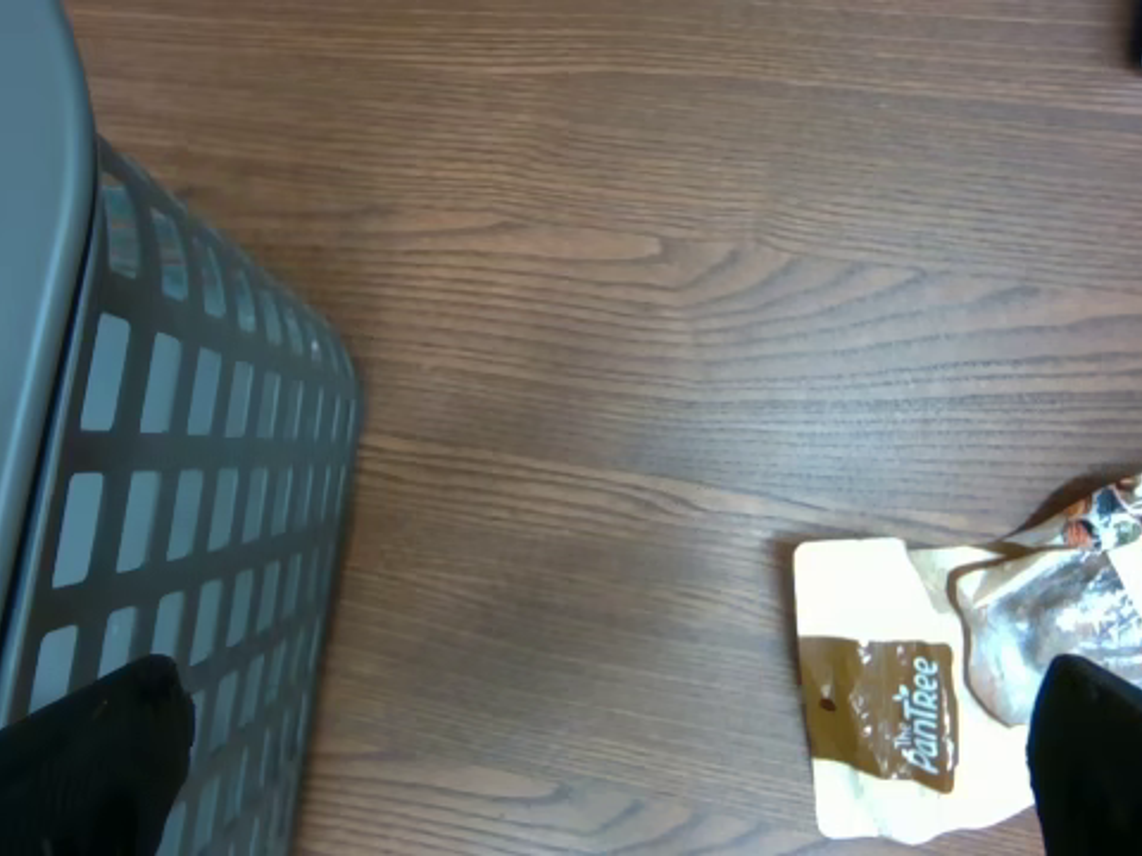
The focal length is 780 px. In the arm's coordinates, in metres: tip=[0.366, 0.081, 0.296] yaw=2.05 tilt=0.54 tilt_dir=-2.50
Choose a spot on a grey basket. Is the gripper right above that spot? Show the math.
Grey basket: pixel (84, 405)
Where the gripper would land: (625, 541)
Gap right in the image ≈ -0.110 m
Gap up in the image ≈ 0.044 m
Image right, in the arm's axes = (cos(yaw), sin(yaw)) = (cos(2.05), sin(2.05)) = (-0.461, 0.887)
Image up, in the arm's axes = (-sin(yaw), cos(yaw)) = (-0.887, -0.461)
Move = gap right × image right + gap up × image up = -0.110 × (-0.461, 0.887) + 0.044 × (-0.887, -0.461) = (0.012, -0.118) m
Goal = tip + move = (0.366, 0.081) + (0.012, -0.118) = (0.378, -0.037) m
Distance to move = √(0.012² + (-0.118)²) = 0.119 m
Lined up (within 0.02 m)? 0.119 ≥ 0.02, so no
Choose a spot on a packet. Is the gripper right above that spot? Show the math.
Packet: pixel (1131, 586)
Where the gripper would land: (625, 541)
Gap right in the image ≈ 0.222 m
Gap up in the image ≈ -0.013 m
Image right, in the arm's axes = (cos(yaw), sin(yaw)) = (cos(2.05), sin(2.05)) = (-0.461, 0.887)
Image up, in the arm's axes = (-sin(yaw), cos(yaw)) = (-0.887, -0.461)
Move = gap right × image right + gap up × image up = 0.222 × (-0.461, 0.887) + (-0.013) × (-0.887, -0.461) = (-0.091, 0.203) m
Goal = tip + move = (0.366, 0.081) + (-0.091, 0.203) = (0.275, 0.284) m
Distance to move = √((-0.091)² + 0.203²) = 0.222 m
Lined up (within 0.02 m)? 0.222 ≥ 0.02, so no
